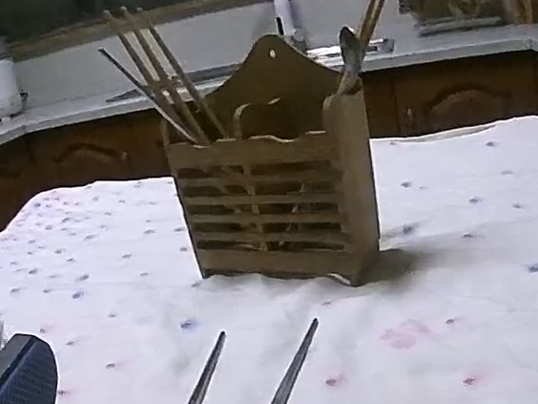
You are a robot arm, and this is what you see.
Input: From this photo, how wide is the wooden holder at (276, 197), in m? Round it. Tell me briefly.
Output: Probably around 0.16 m.
Input: Depth reading at the wooden holder at (276, 197), in m? Round it. Tell me briefly.
Output: About 0.44 m from the camera.
